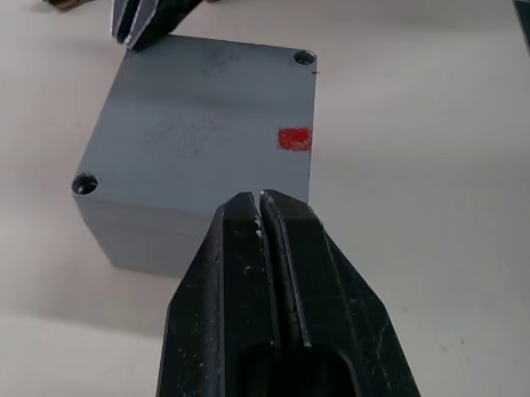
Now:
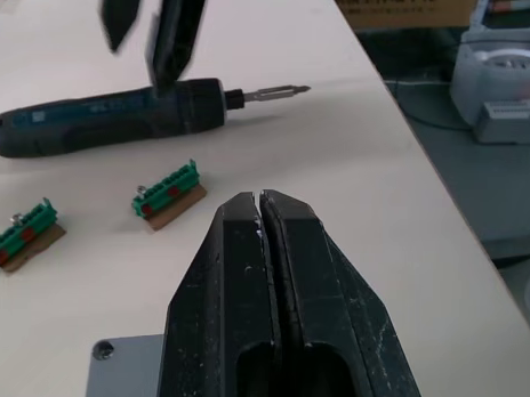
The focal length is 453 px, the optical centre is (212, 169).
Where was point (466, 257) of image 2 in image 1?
[518, 86]
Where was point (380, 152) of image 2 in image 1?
out of view
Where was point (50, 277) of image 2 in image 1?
[98, 22]
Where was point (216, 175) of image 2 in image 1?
out of view
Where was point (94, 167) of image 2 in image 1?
out of view
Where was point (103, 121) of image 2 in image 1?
out of view
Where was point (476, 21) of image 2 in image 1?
out of view
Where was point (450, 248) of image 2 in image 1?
[504, 76]
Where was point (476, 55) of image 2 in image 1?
out of view
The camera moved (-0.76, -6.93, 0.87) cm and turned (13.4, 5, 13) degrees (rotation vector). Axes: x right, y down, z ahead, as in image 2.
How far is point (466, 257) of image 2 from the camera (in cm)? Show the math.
In image 1: (518, 86)
Lens distortion: too large to triangulate
Depth ≈ 25.0 cm
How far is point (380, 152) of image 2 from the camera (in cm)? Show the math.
In image 1: out of view, so can't triangulate
Depth ≈ 31.7 cm
